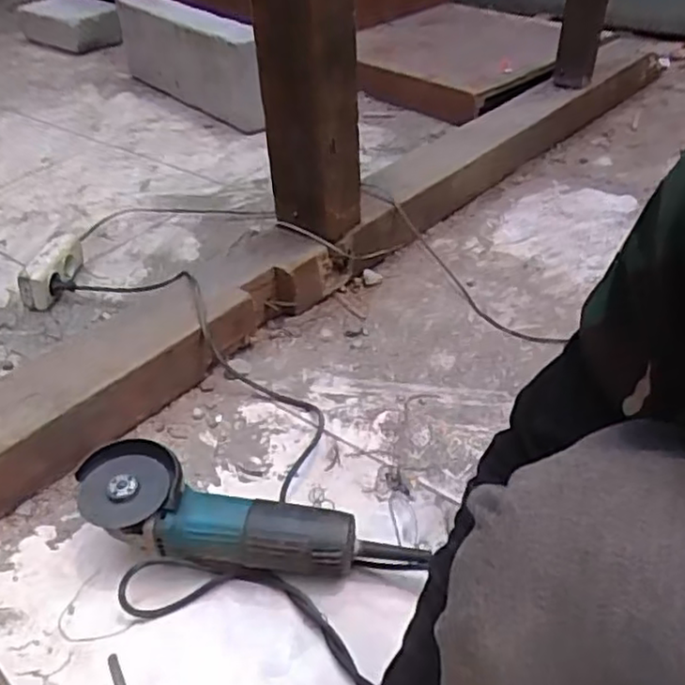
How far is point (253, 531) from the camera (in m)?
0.628
